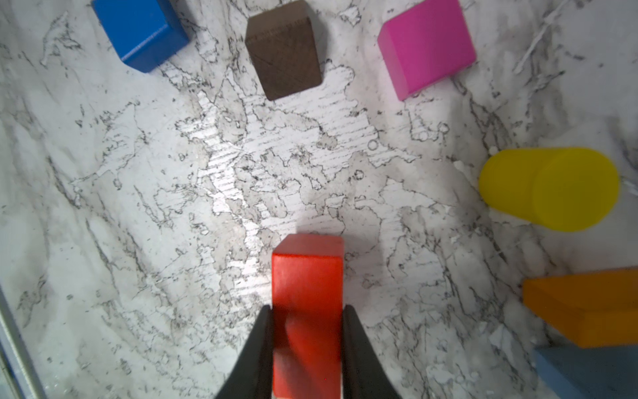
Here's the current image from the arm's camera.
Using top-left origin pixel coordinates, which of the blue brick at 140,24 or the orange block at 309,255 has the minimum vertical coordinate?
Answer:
The blue brick.
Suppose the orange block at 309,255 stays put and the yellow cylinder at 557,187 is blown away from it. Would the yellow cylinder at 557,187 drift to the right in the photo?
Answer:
Yes.
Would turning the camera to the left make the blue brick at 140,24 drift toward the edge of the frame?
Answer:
No.
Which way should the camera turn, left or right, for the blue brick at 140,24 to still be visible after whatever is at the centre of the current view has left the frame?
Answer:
Left.
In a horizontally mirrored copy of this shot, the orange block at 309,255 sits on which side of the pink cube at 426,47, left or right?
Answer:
Right.
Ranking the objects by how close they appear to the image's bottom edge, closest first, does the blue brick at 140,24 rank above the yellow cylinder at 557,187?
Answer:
No.
